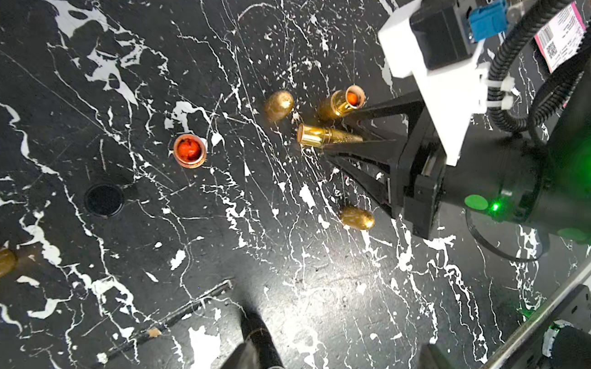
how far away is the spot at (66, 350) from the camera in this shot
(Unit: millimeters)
232 mm

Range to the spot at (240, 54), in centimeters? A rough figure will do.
26 cm

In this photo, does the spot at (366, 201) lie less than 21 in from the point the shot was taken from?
Yes

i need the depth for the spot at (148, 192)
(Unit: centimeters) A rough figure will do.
24 cm

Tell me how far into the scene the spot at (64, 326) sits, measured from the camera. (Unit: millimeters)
231 mm

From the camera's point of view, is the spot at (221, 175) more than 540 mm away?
No

